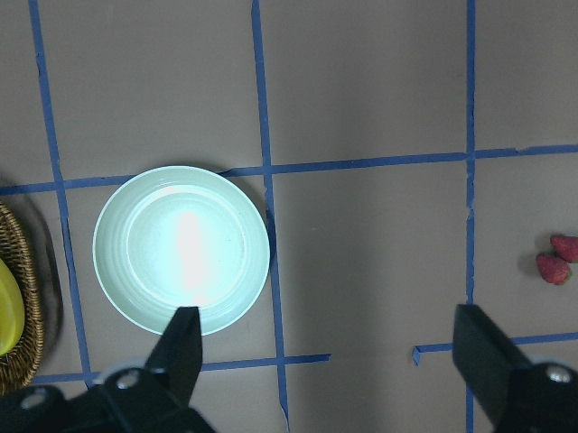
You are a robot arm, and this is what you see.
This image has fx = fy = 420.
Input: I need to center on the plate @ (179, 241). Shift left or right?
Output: left
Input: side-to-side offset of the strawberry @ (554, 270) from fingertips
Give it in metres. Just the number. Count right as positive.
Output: 0.28
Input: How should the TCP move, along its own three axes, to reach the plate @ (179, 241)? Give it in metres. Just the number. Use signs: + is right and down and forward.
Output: [-0.15, 0.06, 0.32]
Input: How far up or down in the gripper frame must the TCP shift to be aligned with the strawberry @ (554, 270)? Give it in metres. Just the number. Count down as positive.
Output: 0.09
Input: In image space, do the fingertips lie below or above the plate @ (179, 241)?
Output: below
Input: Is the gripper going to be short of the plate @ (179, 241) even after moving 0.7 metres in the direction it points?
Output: no
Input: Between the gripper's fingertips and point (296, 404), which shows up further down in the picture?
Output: point (296, 404)
